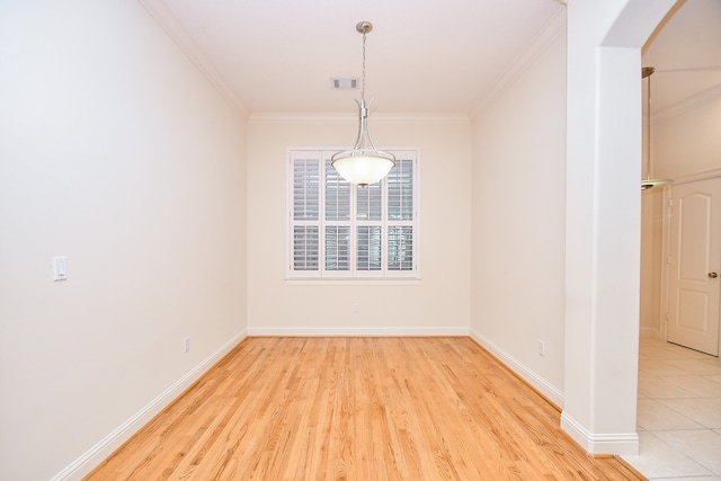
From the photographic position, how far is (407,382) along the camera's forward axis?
2.94 metres

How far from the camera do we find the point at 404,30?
2609 mm

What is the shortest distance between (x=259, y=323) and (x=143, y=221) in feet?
8.23

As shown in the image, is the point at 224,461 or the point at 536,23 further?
the point at 536,23

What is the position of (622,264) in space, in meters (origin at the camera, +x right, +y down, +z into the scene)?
(1.54, 0.14, 1.88)

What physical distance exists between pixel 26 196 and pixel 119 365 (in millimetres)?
1120

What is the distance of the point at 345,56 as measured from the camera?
2959 millimetres

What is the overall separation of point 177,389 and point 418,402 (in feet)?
6.44

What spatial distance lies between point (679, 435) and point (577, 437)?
0.74 meters

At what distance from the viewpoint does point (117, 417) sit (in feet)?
6.48

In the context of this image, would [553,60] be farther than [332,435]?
Yes

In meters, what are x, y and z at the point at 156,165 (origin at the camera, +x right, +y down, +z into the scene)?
(-1.52, -0.56, 2.38)

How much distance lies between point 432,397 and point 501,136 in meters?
2.76

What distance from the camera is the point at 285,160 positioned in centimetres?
440

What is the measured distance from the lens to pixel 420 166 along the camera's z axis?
14.5 ft

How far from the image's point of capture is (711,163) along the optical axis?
12.5ft

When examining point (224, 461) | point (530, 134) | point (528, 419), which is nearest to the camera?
point (224, 461)

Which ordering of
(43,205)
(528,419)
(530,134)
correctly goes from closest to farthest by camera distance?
(43,205), (528,419), (530,134)

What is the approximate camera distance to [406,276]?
14.5 ft

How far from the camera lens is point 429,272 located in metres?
4.43

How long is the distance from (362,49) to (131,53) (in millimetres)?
1751

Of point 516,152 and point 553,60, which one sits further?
point 516,152

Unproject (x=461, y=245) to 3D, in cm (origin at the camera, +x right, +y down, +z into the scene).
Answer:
(139, 6, 443)
